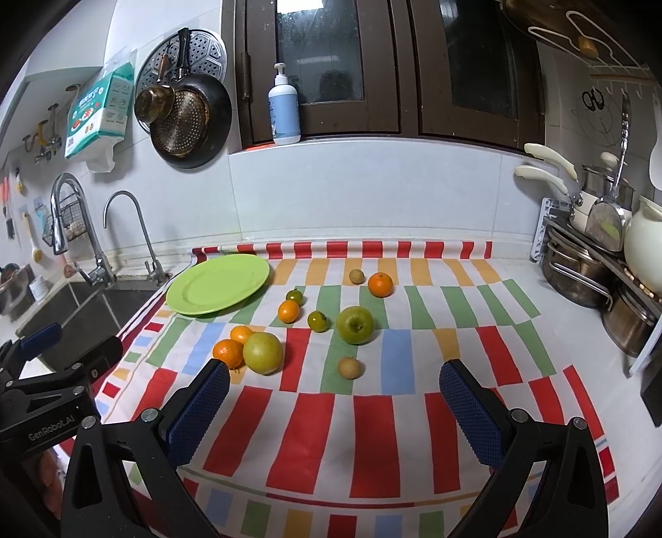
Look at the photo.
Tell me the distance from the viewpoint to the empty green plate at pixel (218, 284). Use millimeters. It's roughly 479 millimeters from the lens.
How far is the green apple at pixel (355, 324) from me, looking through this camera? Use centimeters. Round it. It's 31 centimeters away.
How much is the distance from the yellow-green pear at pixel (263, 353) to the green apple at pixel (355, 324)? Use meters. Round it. roughly 0.12 meters
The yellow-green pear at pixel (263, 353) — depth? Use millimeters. Close to 276 millimeters.
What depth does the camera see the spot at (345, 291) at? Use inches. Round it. About 17 inches.
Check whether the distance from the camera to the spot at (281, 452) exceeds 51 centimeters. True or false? false
